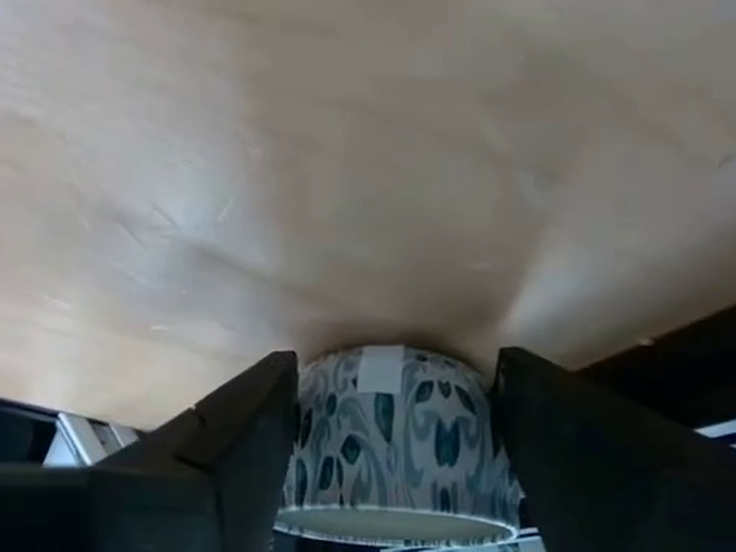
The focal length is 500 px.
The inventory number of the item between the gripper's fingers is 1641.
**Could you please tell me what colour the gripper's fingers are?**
The gripper's fingers are black.

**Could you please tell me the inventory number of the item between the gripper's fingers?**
The item's inventory number is 1641.

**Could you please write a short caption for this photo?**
Gripper holding a patterned object

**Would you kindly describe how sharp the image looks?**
Soft and slightly blurry

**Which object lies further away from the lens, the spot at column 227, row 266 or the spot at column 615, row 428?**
The spot at column 227, row 266.

